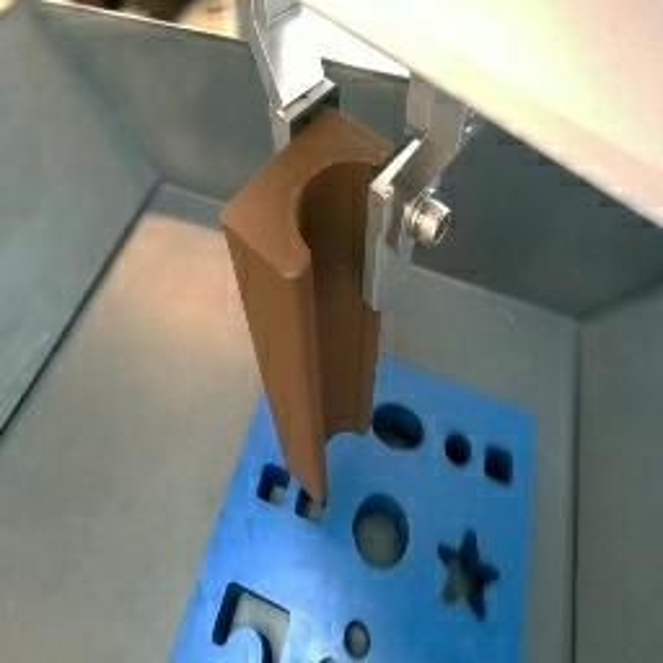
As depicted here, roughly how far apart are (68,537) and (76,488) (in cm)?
3.3

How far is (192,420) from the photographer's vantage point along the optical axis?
402 mm

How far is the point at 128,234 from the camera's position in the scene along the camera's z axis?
506mm

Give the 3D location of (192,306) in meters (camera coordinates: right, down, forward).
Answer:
(-0.149, -0.021, 0.458)

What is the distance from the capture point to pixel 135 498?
1.221 ft

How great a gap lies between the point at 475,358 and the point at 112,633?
1.249ft

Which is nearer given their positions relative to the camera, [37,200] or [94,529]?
[94,529]

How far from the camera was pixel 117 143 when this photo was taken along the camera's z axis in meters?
0.509

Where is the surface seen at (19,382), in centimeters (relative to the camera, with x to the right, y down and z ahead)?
(-31.5, 3.9, 41.3)

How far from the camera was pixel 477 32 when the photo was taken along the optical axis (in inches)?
2.69

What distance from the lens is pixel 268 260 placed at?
111 millimetres

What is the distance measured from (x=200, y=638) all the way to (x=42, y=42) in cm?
49.9

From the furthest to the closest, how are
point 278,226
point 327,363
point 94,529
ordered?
point 94,529
point 327,363
point 278,226

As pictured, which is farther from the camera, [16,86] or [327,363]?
[16,86]

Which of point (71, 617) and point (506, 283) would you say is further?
point (506, 283)

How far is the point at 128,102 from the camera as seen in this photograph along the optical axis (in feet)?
1.612

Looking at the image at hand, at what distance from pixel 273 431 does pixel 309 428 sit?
18.9cm

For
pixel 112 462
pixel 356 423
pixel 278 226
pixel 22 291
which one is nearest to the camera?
pixel 278 226

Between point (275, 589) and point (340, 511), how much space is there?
0.208ft

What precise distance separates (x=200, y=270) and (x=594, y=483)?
0.430m

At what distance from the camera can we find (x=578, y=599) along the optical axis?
0.320 metres

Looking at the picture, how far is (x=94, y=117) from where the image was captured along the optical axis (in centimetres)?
49.1

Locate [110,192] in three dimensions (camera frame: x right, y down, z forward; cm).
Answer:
(-26.6, -12.9, 49.8)
